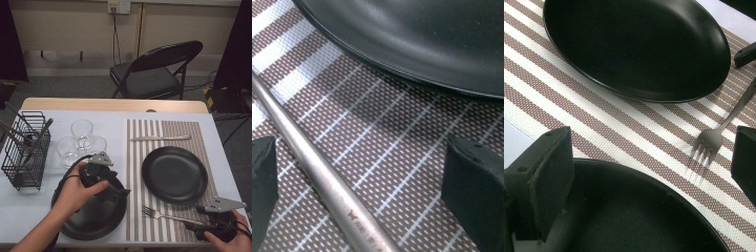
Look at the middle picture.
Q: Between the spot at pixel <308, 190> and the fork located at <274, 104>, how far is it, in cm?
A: approximately 4.1 cm
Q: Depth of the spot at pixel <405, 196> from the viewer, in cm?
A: approximately 11.0 cm
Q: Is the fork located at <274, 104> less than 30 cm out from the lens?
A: yes
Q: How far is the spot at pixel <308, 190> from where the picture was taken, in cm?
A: approximately 10.9 cm
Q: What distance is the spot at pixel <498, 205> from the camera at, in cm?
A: approximately 7.1 cm
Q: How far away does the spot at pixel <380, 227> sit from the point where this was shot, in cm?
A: approximately 10.2 cm
